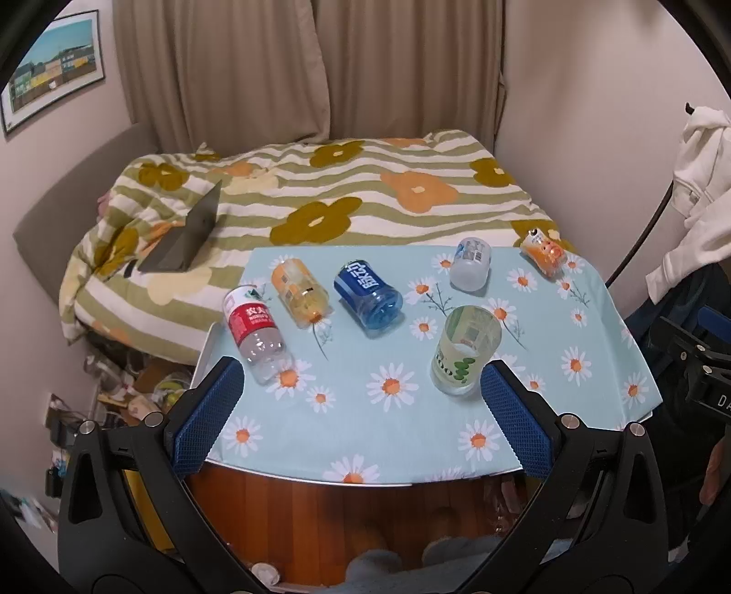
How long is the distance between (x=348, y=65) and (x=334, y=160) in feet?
1.98

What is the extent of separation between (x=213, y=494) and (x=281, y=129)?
5.856 ft

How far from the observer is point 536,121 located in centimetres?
96.2

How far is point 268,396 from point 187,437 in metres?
0.29

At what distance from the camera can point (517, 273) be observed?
462 millimetres

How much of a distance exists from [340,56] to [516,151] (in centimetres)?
102.9

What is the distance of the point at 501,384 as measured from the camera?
0.296 ft

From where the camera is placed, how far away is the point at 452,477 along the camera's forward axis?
24.8 cm

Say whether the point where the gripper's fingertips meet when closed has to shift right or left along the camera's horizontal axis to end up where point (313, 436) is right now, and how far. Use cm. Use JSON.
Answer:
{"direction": "left", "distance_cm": 5.8}

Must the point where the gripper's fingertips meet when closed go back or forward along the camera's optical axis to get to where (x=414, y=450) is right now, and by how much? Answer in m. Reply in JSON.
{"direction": "forward", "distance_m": 0.146}

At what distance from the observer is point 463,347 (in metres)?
0.26

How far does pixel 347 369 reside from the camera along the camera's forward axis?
35.5 cm

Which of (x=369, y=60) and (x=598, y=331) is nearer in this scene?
(x=598, y=331)

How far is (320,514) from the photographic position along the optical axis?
0.72m

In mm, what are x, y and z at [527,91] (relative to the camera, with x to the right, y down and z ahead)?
(782, -898, 946)

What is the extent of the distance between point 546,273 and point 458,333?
30.4cm

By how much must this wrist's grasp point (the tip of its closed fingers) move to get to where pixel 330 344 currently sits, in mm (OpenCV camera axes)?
(-45, 54, 252)

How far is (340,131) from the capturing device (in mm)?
1442

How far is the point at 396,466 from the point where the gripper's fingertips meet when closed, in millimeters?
222

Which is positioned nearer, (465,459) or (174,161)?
(465,459)

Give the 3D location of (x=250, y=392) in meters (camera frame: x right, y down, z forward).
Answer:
(-0.149, 0.148, 0.330)

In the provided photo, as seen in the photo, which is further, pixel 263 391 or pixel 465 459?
pixel 263 391

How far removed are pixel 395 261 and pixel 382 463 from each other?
327 mm

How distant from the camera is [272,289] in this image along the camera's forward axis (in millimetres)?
452

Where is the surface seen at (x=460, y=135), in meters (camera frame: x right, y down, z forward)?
(0.514, -0.766, 1.292)

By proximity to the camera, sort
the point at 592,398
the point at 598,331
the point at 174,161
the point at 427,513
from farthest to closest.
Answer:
the point at 174,161 → the point at 427,513 → the point at 598,331 → the point at 592,398

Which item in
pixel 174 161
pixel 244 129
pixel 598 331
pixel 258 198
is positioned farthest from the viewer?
pixel 244 129
